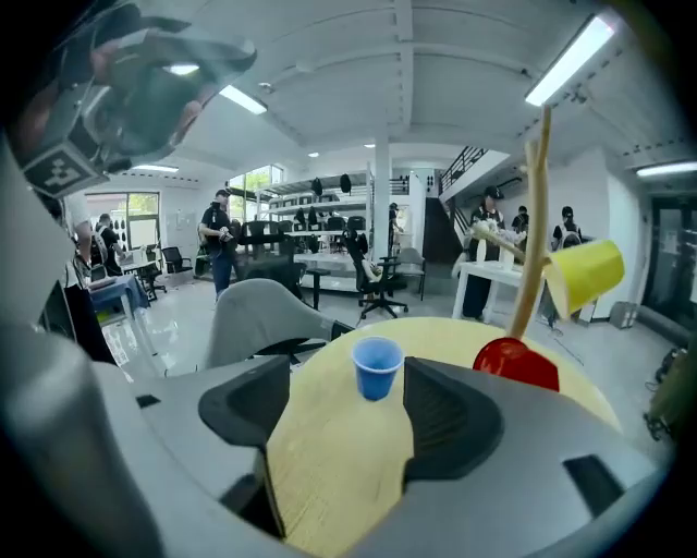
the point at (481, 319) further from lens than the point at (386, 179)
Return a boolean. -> False
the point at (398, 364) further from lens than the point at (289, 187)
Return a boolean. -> False
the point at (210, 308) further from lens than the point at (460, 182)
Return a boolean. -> False
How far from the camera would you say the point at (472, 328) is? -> 0.38 m.
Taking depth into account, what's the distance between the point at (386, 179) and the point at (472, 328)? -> 2.71 m.
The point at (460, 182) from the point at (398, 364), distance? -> 6.27 m.
